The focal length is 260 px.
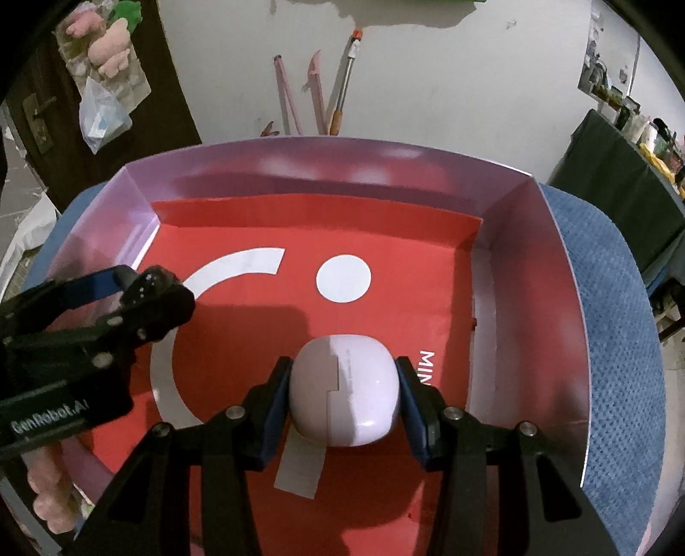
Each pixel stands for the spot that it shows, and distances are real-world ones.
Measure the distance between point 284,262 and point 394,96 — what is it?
100.5cm

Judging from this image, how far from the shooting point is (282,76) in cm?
76.5

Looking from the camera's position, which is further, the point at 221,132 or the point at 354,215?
the point at 221,132

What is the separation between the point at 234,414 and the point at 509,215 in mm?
161

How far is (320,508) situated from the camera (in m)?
0.09

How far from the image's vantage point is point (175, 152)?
0.14 m

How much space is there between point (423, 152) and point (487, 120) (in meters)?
1.05

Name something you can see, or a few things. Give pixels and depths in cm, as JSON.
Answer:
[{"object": "pale lilac pebble-shaped case", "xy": [346, 393], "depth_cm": 9.3}, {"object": "bottle", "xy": [147, 280], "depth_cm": 11.2}, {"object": "white label strip", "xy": [299, 466], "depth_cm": 10.4}]

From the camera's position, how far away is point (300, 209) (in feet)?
0.52

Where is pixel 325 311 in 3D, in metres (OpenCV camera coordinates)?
(-0.010, 0.008, 0.146)

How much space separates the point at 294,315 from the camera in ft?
0.48

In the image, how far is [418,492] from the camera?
9.3cm

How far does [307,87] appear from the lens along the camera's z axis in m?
0.81

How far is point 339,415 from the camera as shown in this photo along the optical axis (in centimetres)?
8.9

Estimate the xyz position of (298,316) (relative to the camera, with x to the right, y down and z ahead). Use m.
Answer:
(-0.025, 0.011, 0.146)

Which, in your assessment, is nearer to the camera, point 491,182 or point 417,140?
point 491,182

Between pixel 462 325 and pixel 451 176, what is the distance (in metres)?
0.08

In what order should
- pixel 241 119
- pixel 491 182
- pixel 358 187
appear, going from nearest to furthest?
pixel 491 182 → pixel 358 187 → pixel 241 119
